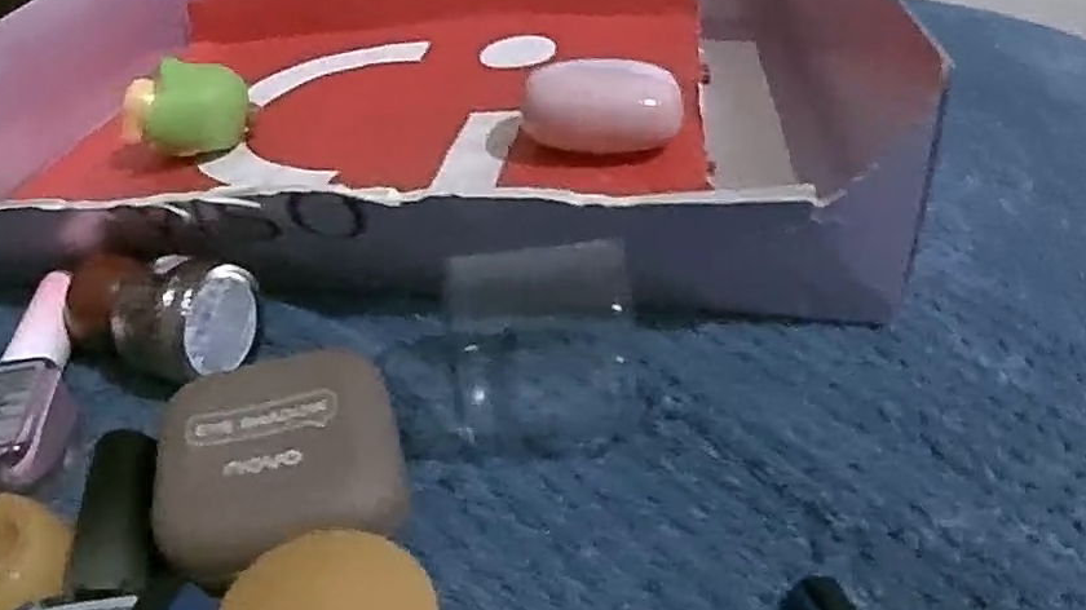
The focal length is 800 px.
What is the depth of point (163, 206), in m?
0.174
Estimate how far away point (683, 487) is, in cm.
14.9
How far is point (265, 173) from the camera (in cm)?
25.9
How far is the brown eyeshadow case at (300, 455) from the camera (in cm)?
14.9
